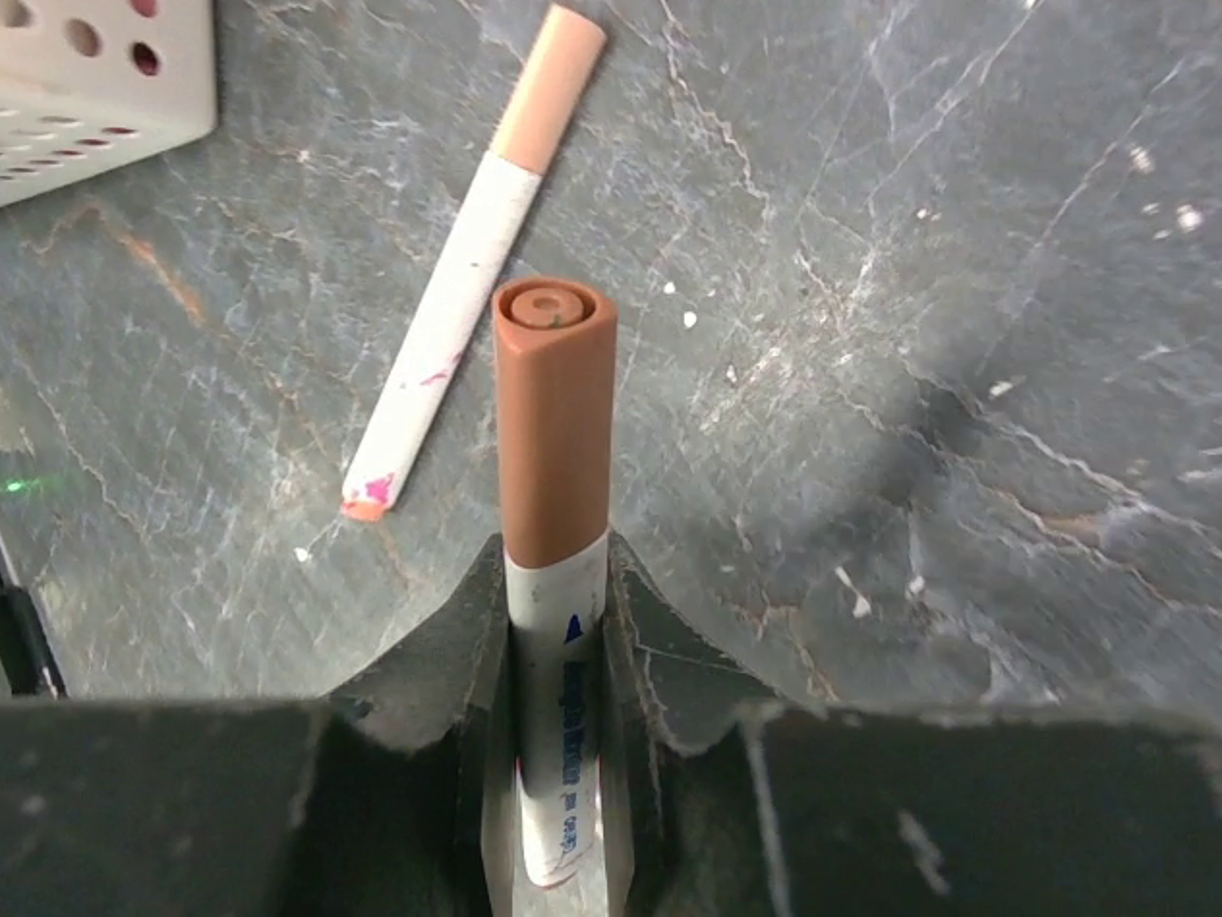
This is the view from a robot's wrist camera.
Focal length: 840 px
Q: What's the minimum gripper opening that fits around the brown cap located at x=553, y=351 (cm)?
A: 1.1 centimeters
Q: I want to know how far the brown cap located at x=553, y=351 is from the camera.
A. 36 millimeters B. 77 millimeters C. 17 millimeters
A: B
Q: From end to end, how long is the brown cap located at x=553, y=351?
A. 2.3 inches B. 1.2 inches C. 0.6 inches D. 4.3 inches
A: B
